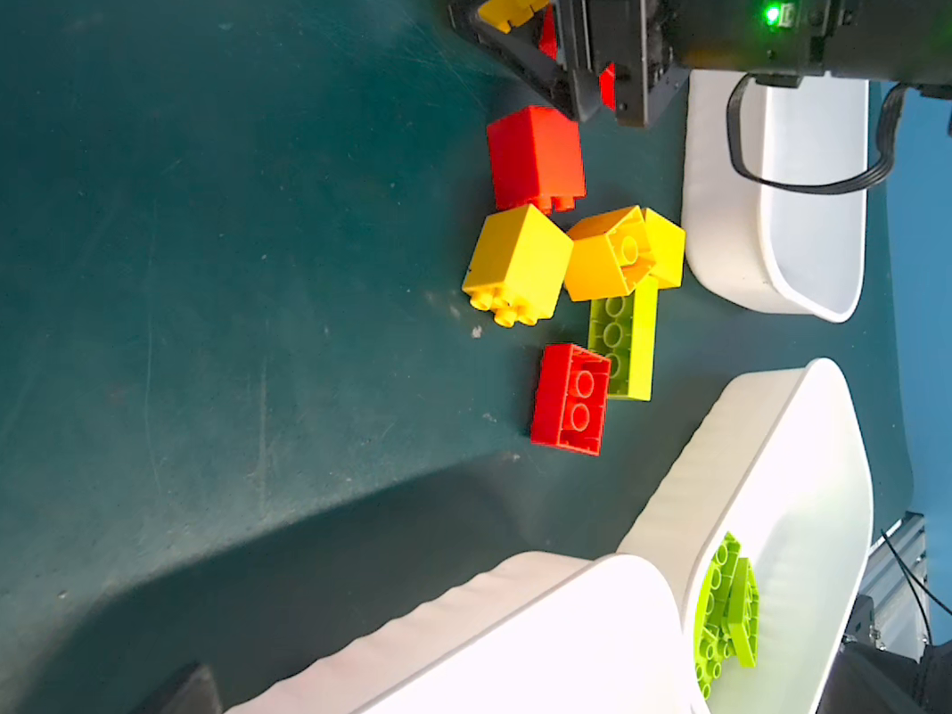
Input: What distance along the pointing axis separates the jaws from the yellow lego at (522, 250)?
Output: 18.7 centimeters
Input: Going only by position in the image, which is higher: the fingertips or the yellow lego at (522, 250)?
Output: the yellow lego at (522, 250)
